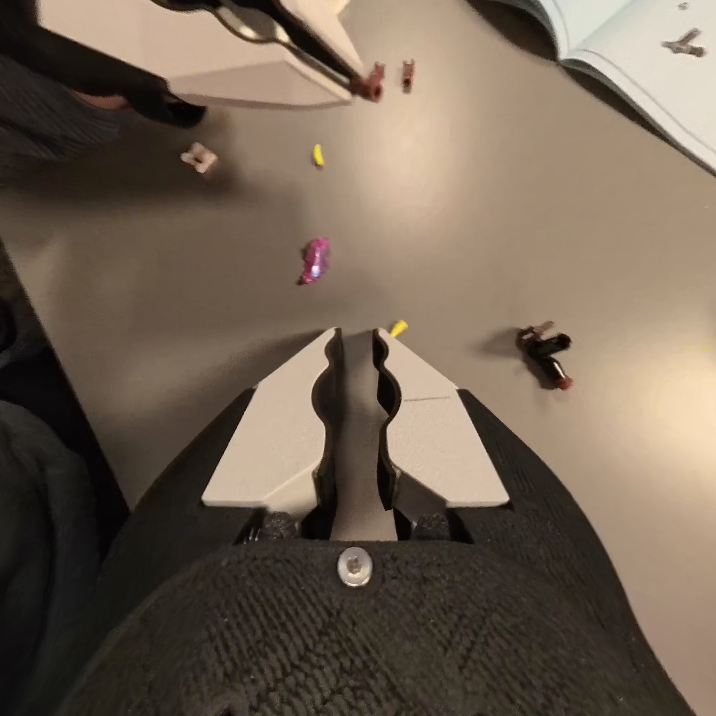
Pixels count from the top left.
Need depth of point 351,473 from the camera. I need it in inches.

5.8 inches.

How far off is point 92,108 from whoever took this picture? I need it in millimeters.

169 millimeters.

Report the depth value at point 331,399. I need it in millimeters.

155 millimeters.

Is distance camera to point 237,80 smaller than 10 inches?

Yes.

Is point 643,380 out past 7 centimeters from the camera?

Yes.

